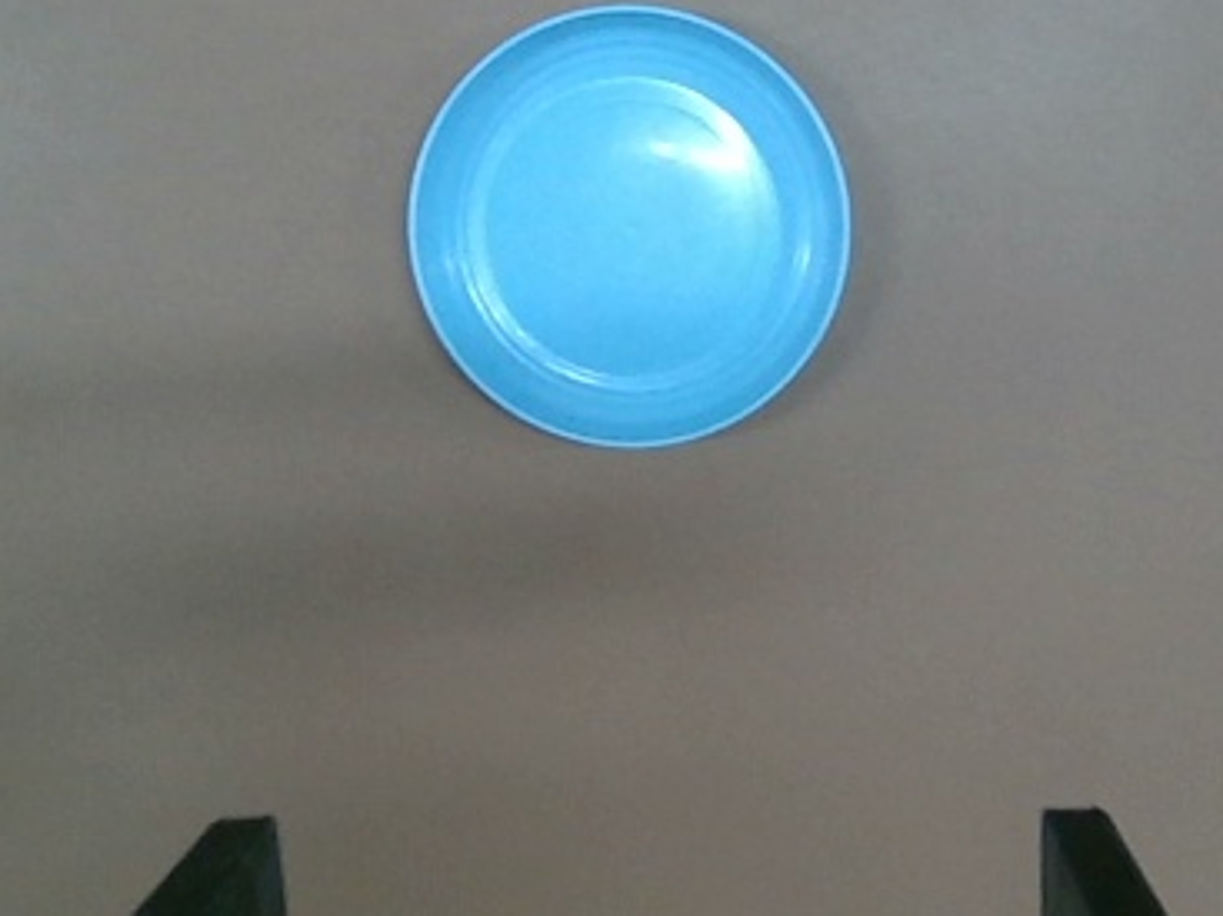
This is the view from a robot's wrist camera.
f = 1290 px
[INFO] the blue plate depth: 0.59 m
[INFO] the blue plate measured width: 0.20 m
